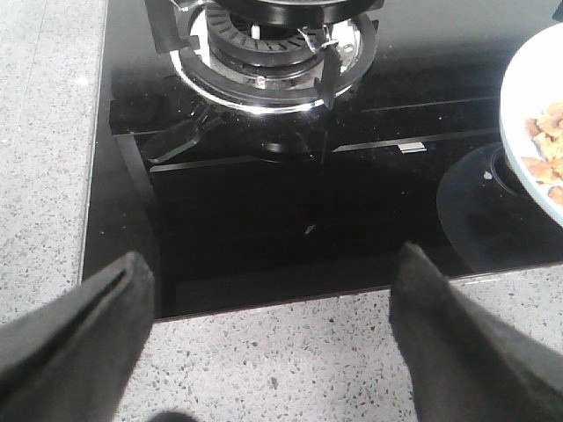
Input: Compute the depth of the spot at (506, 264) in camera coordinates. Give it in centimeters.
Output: About 27.9 cm.
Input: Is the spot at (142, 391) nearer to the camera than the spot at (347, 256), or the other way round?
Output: The spot at (142, 391).
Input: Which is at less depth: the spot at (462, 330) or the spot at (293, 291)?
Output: The spot at (462, 330).
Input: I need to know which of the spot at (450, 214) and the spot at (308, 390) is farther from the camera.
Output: The spot at (450, 214).
